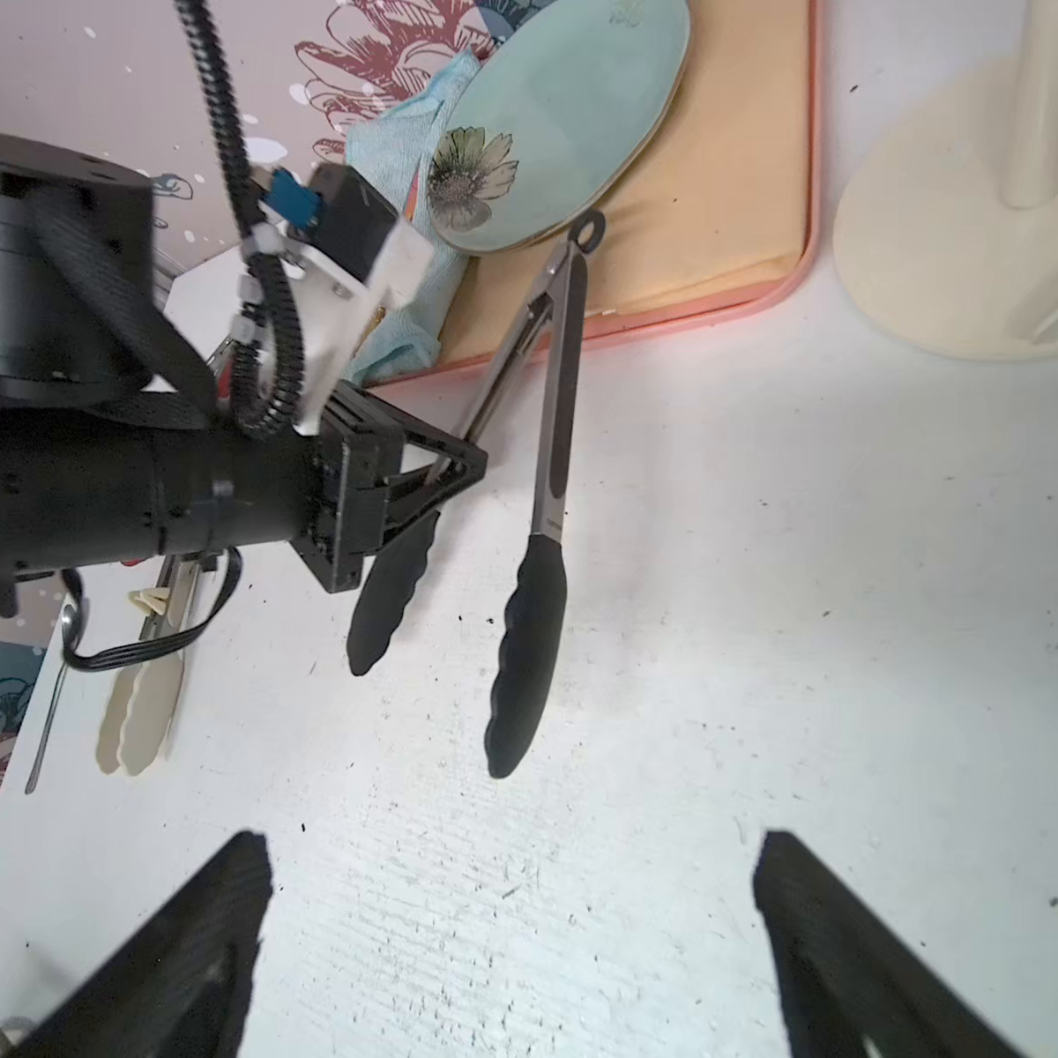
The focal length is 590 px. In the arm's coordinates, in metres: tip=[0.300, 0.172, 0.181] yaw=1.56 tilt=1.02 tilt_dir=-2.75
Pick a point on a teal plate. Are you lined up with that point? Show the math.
Teal plate: pixel (559, 112)
Where the gripper would land, going straight down: (749, 839)
Error right in the picture ≈ -0.052 m
Error up in the picture ≈ 0.408 m
Picture right, in the arm's axes = (cos(yaw), sin(yaw)) = (cos(1.56), sin(1.56)) = (0.011, 1.000)
Picture up, in the arm's axes = (-sin(yaw), cos(yaw)) = (-1.000, 0.011)
Move = error right · picture right + error up · picture up = -0.052 · (0.011, 1.000) + 0.408 · (-1.000, 0.011) = (-0.409, -0.048) m
New position = tip + move = (0.300, 0.172) + (-0.409, -0.048) = (-0.109, 0.124) m
Length of the move = √((-0.409)² + (-0.048)²) = 0.412 m
Lined up (within 0.02 m)? 0.412 ≥ 0.02, so no
